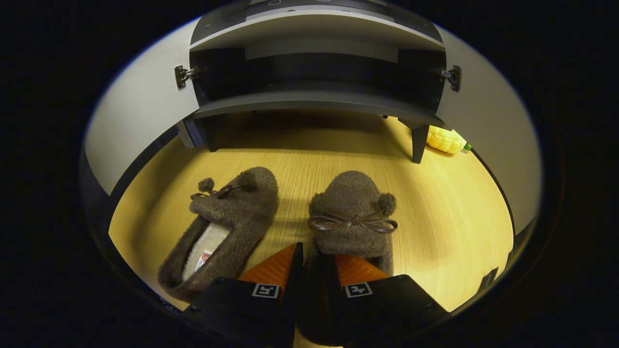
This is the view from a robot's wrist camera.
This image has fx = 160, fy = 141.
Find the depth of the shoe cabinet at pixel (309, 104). Approximately 206 millimetres.
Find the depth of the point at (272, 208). Approximately 188 millimetres.
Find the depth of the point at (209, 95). Approximately 253 millimetres.
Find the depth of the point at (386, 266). Approximately 97 millimetres.
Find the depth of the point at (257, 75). Approximately 371 millimetres.
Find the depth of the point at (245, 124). Approximately 415 millimetres.
